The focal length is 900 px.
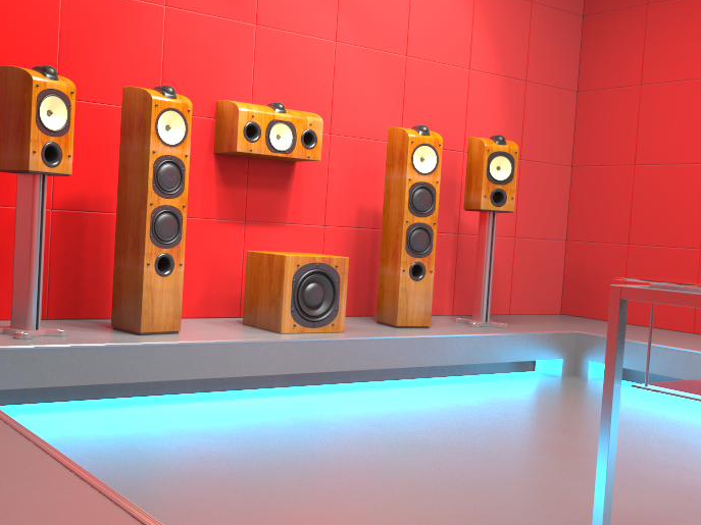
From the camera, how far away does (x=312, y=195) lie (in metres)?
4.88

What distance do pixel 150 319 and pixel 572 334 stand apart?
2.43 metres

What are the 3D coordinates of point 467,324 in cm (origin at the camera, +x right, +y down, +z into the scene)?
(65, 35, 506)

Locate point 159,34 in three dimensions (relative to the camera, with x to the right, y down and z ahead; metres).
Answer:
(-0.91, -1.09, 4.30)

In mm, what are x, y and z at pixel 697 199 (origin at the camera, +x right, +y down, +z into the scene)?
(2041, -372, 5371)

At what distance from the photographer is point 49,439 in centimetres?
293

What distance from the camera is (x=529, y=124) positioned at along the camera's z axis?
5.85 metres

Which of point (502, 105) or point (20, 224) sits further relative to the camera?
point (502, 105)

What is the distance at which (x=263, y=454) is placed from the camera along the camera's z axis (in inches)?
115

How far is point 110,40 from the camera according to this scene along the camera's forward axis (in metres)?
4.16

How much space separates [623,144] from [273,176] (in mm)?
2408

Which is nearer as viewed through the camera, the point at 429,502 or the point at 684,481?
the point at 429,502

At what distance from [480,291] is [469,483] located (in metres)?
2.39

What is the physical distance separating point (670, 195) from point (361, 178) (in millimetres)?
1926

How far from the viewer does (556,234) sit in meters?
6.08

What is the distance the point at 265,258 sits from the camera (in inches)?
166

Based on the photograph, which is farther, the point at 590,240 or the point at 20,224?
the point at 590,240

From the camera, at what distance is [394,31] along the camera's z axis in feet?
16.9

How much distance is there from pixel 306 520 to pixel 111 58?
8.70ft

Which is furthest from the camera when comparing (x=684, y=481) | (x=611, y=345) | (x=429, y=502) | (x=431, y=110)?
(x=431, y=110)

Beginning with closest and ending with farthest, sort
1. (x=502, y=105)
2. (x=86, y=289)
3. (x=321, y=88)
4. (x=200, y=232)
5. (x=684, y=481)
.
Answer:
(x=684, y=481) < (x=86, y=289) < (x=200, y=232) < (x=321, y=88) < (x=502, y=105)

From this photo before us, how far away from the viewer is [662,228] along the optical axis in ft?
18.2

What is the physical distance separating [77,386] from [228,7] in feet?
6.74
